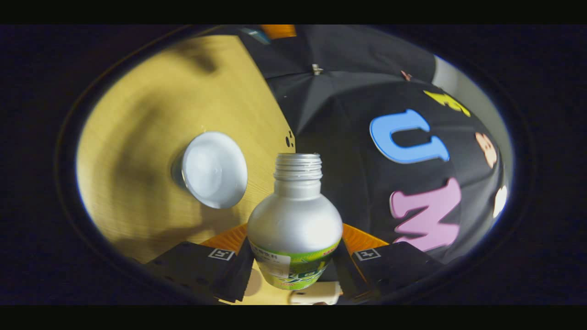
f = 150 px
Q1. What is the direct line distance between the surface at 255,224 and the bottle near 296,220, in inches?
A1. around 1.1 inches

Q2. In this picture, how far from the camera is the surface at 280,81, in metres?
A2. around 0.788 metres

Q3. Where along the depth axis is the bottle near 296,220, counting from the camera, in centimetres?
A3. around 8.6 centimetres

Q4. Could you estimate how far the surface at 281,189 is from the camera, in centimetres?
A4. around 9.5 centimetres

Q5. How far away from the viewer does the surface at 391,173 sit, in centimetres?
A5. around 58.4 centimetres

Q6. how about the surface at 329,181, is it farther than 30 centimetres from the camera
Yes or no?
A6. yes

